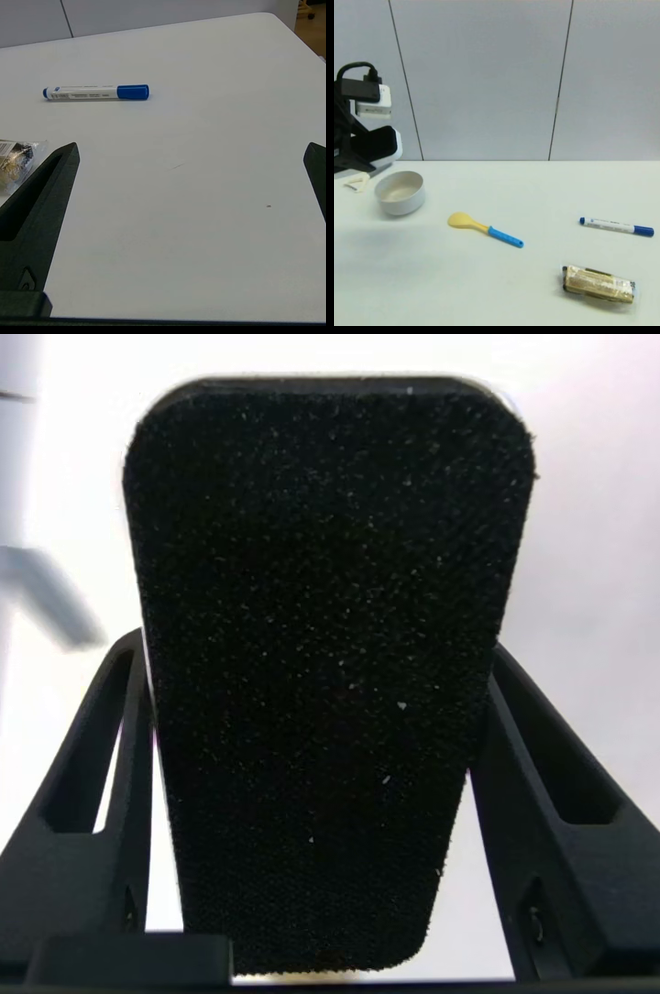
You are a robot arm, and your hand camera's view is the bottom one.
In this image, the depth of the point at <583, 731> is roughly 0.315 m.
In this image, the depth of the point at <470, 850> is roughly 0.356 m.
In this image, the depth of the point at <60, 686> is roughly 0.437 m.
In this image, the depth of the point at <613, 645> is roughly 0.297 m.
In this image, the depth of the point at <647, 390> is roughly 0.261 m.
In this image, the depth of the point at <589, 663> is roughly 0.304 m.
